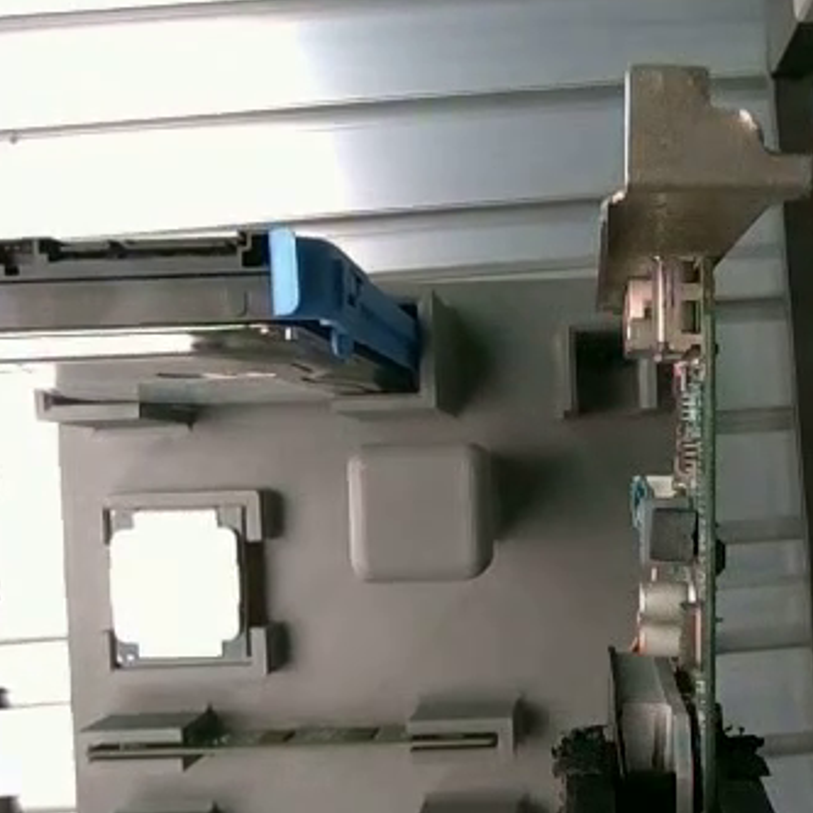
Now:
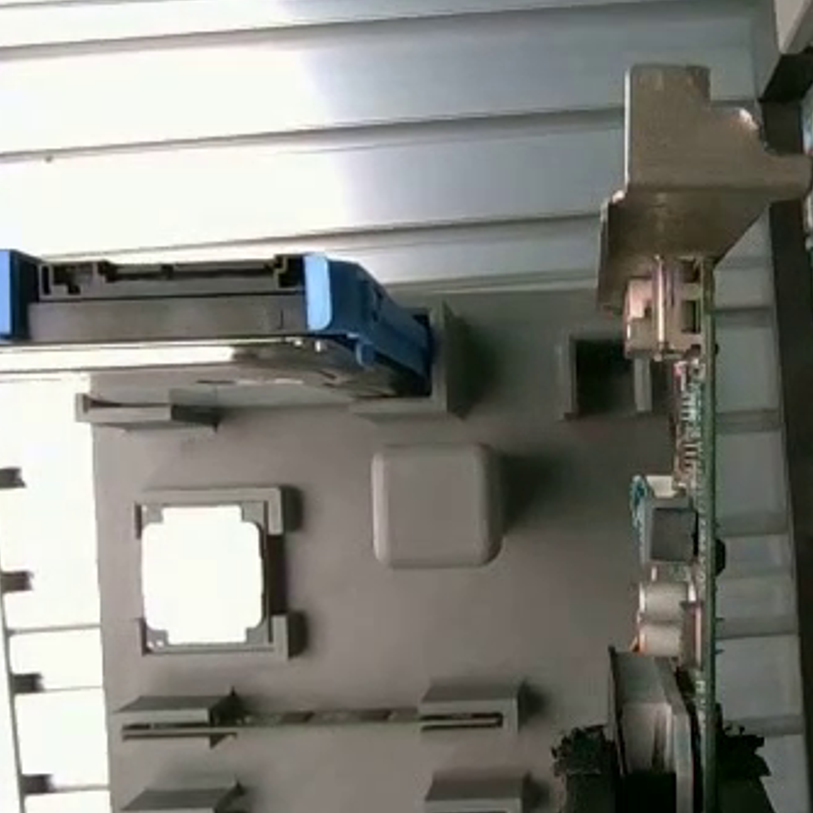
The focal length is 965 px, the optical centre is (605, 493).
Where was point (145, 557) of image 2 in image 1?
[114, 565]
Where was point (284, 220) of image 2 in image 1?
[265, 205]
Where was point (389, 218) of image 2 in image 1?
[376, 202]
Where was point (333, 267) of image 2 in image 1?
[301, 244]
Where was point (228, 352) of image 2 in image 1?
[188, 341]
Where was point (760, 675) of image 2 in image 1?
[771, 689]
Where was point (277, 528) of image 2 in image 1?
[255, 534]
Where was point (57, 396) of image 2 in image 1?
[15, 392]
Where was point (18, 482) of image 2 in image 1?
out of view
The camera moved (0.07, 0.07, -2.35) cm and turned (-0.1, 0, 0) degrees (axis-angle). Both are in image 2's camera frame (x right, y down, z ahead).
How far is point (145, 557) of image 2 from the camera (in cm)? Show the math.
Match in image 1: (114, 565)
Lens distortion: small
With the camera's turn undone = (114, 565) rotated by (0.1, 0, 0) degrees = (114, 563)
Shift in x = 114 - 145 = -31 px
Pixels from centre = 114 - 605 = -491 px
Depth = (focal length * move right - pixels from centre * move ahead) / shift = (965 * 0.07 - (-491) * (-2.35)) / (-31) = (67.55 - 1153.85) / (-31) = -1086.3 / (-31) = 35.0 cm
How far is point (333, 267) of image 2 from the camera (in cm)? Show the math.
Match in image 1: (301, 244)
Lens distortion: small
With the camera's turn undone = (301, 244) rotated by (0.1, 0, 0) degrees = (301, 242)
Shift in x = 301 - 333 = -32 px
Pixels from centre = 301 - 605 = -304 px
Depth = (focal length * move right - pixels from centre * move ahead) / shift = (965 * 0.07 - (-304) * (-2.35)) / (-32) = (67.55 - 714.4) / (-32) = -646.85 / (-32) = 20.2 cm
